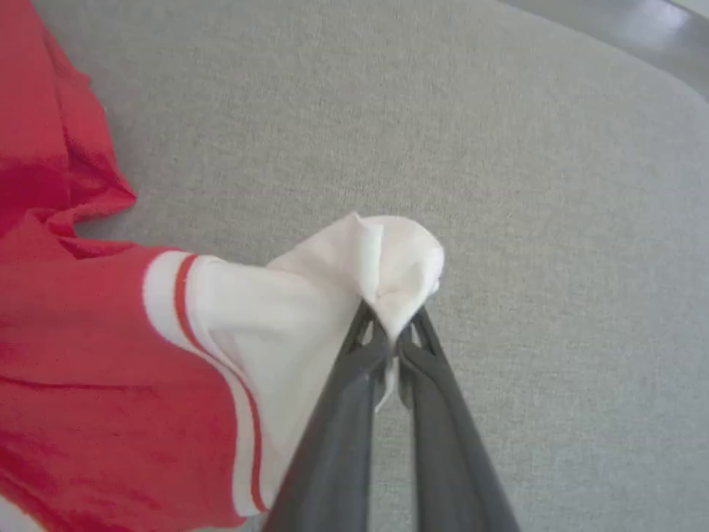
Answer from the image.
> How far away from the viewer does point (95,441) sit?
14.9 centimeters.
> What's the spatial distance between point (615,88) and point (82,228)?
40.3 centimeters.
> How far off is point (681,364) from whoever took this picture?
24.1 centimeters.
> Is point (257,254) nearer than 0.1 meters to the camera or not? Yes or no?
No.
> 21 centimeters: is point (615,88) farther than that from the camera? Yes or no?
Yes.
